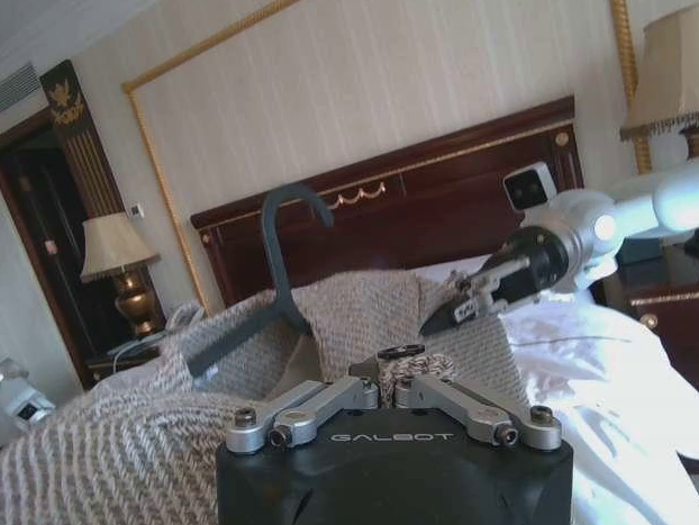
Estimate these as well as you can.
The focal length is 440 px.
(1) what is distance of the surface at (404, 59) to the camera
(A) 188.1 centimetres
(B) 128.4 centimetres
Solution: (A)
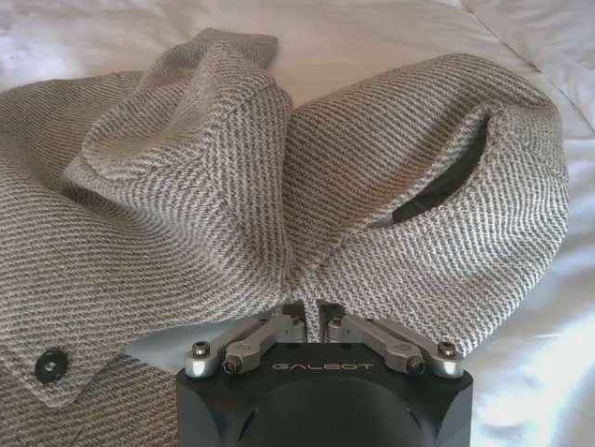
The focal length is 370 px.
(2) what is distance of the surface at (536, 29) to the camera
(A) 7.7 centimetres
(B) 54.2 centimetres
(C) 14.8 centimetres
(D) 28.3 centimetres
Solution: (B)
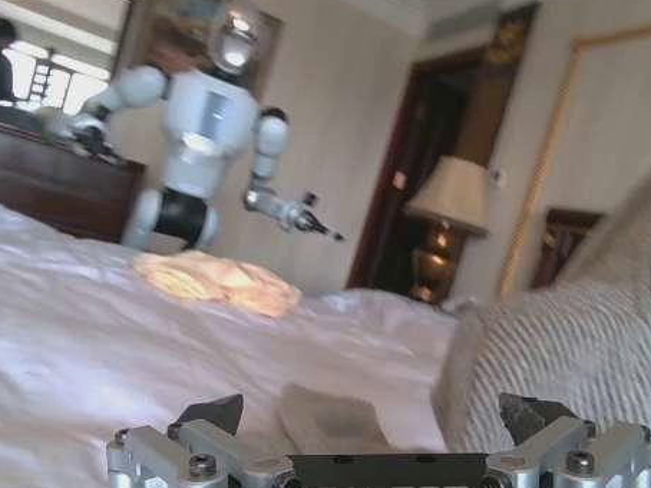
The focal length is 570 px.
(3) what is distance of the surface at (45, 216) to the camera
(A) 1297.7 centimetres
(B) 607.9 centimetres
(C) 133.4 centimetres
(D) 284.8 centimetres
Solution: (D)
